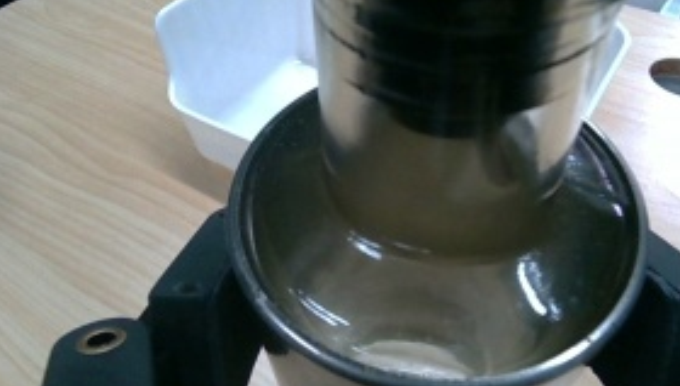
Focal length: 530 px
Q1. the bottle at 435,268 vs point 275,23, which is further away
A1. point 275,23

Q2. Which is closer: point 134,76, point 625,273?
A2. point 625,273

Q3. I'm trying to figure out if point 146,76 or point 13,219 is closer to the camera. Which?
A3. point 13,219

